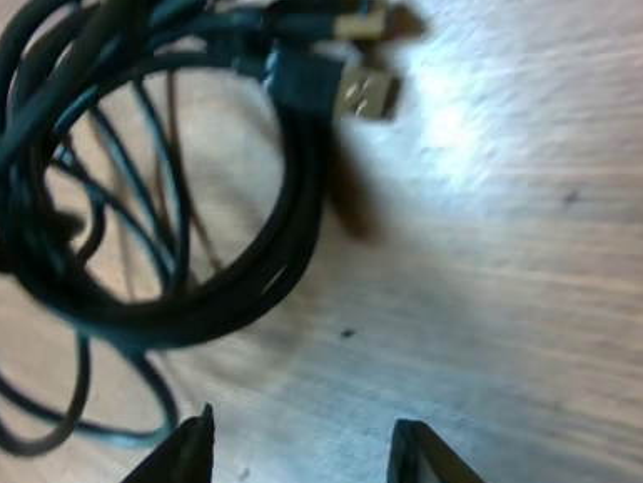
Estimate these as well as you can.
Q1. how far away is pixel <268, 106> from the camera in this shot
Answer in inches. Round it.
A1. roughly 7 in

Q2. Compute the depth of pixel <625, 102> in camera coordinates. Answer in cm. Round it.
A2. roughly 11 cm

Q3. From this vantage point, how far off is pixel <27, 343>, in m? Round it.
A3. roughly 0.34 m

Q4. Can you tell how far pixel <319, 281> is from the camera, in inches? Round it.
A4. roughly 7 in

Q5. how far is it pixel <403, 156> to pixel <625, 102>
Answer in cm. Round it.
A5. roughly 5 cm

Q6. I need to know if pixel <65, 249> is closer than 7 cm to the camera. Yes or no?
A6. no

